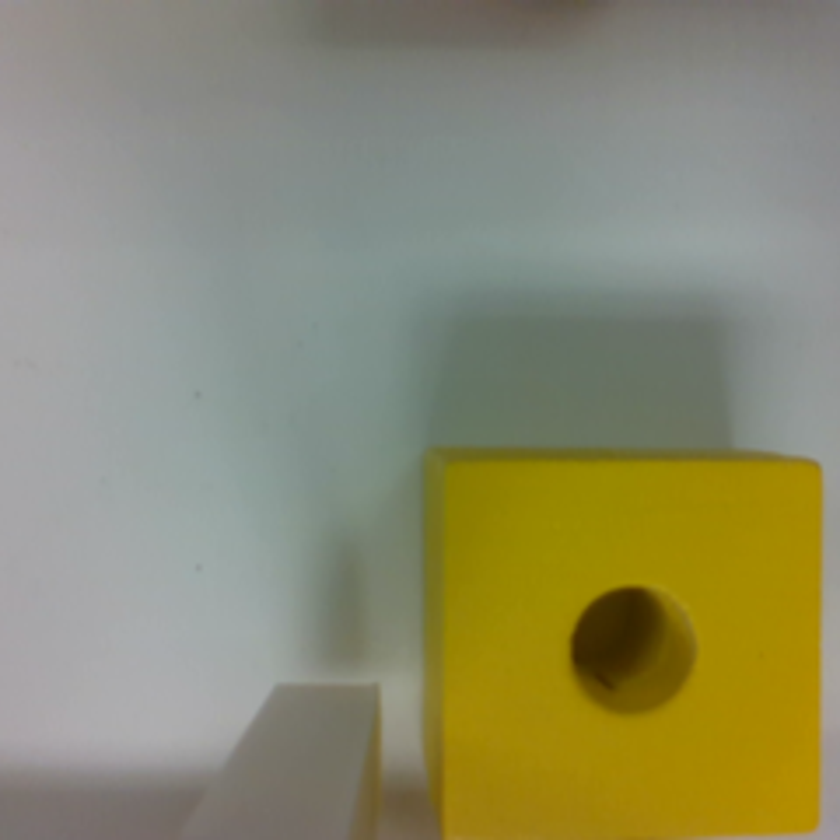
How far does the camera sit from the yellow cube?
roughly 6.2 in

